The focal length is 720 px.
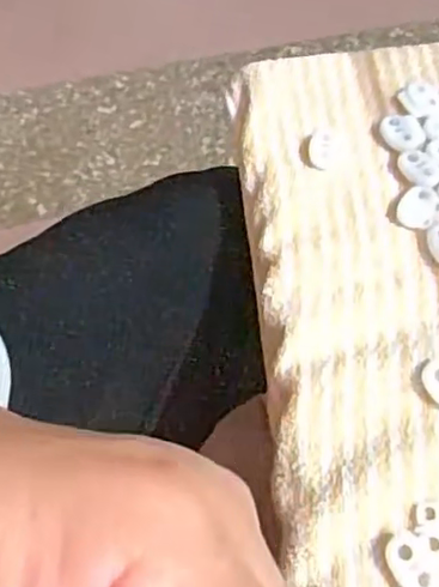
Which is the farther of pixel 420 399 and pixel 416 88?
pixel 416 88

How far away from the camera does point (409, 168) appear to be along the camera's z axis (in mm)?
329

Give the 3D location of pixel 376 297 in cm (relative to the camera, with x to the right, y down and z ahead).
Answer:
(6.7, 0.1, 30.5)

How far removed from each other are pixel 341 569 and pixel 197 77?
872 mm

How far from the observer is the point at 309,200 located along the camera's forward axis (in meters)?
0.330

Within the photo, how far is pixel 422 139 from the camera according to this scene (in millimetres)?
336

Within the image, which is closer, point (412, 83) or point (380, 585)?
point (380, 585)

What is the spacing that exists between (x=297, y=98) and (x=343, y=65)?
0.114 feet

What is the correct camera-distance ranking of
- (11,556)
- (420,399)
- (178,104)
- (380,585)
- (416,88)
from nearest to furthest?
(11,556)
(380,585)
(420,399)
(416,88)
(178,104)

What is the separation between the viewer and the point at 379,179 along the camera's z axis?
0.334 meters

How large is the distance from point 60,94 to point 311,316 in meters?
0.833

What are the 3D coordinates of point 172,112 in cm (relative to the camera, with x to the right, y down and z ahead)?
(-6.7, -25.9, 100.6)

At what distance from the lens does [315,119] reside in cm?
35.3

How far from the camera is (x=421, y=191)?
321 mm

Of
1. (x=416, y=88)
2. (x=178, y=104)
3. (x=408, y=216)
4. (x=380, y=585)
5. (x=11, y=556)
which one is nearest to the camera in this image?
(x=11, y=556)

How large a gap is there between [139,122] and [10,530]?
948 mm

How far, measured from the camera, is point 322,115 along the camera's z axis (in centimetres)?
35.4

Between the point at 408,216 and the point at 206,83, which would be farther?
the point at 206,83

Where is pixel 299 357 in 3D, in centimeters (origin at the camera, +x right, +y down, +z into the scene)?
(3.3, 2.6, 29.5)

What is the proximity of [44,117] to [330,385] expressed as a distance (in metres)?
0.848

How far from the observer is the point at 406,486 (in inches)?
10.49

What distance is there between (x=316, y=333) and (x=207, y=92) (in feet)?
2.534

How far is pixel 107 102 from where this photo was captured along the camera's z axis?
1.017m
